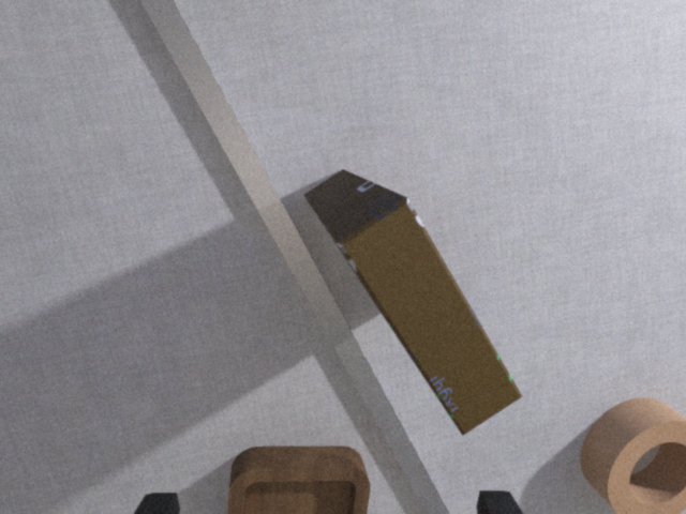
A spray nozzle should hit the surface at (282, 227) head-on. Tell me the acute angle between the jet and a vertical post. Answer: About 0 deg
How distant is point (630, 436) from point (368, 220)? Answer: About 0.181 m
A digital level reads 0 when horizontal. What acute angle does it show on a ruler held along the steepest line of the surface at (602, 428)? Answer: About 90 deg
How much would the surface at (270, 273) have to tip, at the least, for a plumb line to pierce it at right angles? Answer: About 0 deg
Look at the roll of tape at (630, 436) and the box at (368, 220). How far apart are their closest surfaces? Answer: About 0.112 m
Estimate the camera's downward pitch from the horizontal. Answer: About 73 deg
